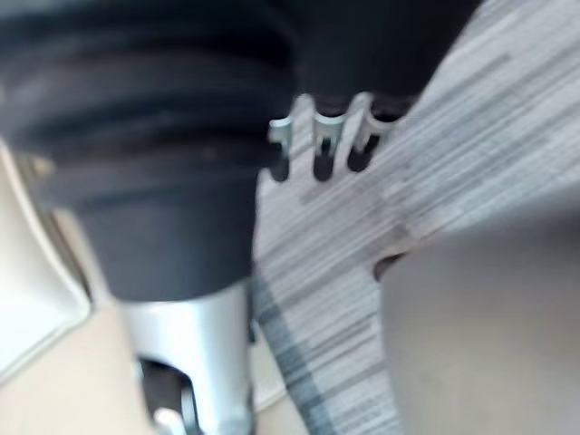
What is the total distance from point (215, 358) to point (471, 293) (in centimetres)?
12.1

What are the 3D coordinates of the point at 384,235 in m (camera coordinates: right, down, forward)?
(0.210, 0.017, 0.562)

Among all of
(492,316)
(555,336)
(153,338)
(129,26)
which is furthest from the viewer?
(492,316)

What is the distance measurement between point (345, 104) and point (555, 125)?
601 millimetres

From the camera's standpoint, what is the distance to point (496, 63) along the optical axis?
0.55 metres

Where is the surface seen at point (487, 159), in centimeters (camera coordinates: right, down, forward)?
(38.8, -12.7, 51.7)

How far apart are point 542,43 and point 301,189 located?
1.821 feet

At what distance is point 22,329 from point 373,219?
566mm

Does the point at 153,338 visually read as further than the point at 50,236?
No

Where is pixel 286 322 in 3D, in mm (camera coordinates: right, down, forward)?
(10, 210, 601)

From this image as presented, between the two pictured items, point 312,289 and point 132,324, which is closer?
point 132,324

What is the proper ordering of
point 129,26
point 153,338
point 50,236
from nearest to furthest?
point 129,26
point 153,338
point 50,236

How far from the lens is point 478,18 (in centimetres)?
58.2

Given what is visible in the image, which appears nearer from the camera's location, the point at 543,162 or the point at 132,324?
the point at 132,324

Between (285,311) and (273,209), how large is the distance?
0.24 metres

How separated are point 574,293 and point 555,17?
2.454ft

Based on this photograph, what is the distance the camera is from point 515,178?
49.2 centimetres

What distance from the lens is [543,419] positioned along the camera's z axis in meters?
0.09

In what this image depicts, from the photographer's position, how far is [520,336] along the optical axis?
0.10m

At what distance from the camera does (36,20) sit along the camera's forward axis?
39 mm

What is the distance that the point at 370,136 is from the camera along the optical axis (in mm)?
146

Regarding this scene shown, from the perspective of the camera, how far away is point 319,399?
1.762 feet

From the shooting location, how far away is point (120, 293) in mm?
64
